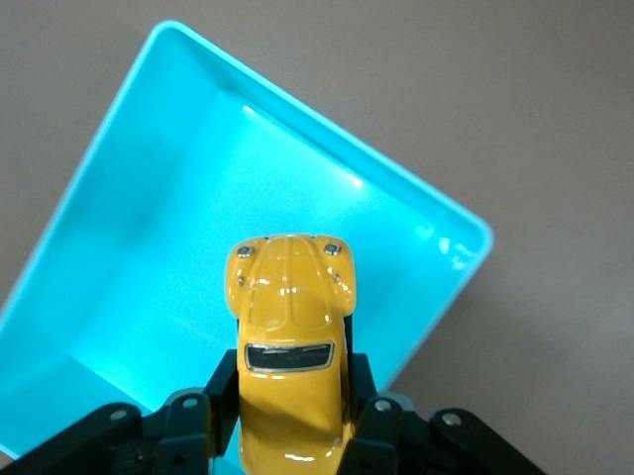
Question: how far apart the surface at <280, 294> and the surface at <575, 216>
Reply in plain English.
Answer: Straight-line distance, the surface at <280, 294> to the surface at <575, 216>: 11.6 inches.

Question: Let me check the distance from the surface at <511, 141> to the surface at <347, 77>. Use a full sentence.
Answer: The direct distance between the surface at <511, 141> and the surface at <347, 77> works out to 5.7 inches.

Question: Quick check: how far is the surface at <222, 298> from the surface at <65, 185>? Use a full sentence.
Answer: From the surface at <222, 298> to the surface at <65, 185> it is 7.0 inches.

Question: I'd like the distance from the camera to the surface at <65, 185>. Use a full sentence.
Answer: Relative to the camera, the surface at <65, 185> sits at a depth of 13.7 inches.

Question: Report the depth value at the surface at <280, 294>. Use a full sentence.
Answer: The scene depth at the surface at <280, 294> is 5.2 inches.

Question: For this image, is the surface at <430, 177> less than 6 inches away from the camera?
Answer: no

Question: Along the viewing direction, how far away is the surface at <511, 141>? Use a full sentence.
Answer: The surface at <511, 141> is at a depth of 12.4 inches.

